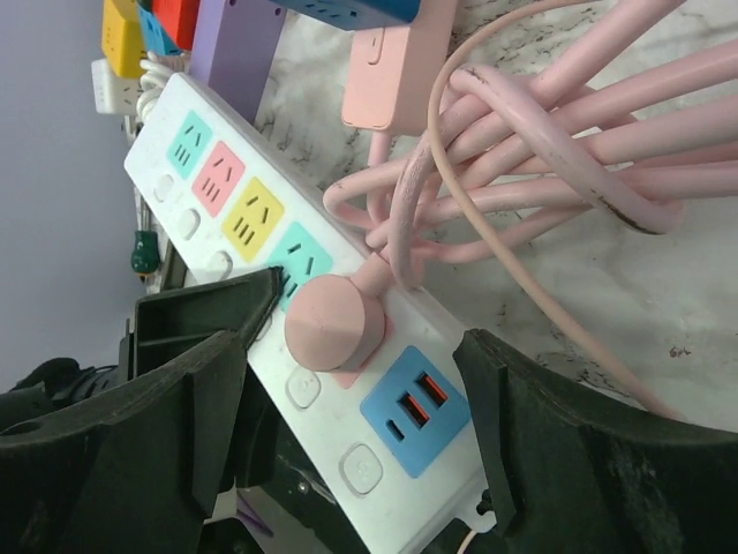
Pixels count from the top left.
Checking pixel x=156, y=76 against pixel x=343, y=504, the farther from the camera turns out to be pixel x=156, y=76.
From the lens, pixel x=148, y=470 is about 8.4 cm away.
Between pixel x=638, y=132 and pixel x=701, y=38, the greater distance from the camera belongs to pixel x=701, y=38.
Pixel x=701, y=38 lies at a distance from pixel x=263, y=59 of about 28.8 cm.
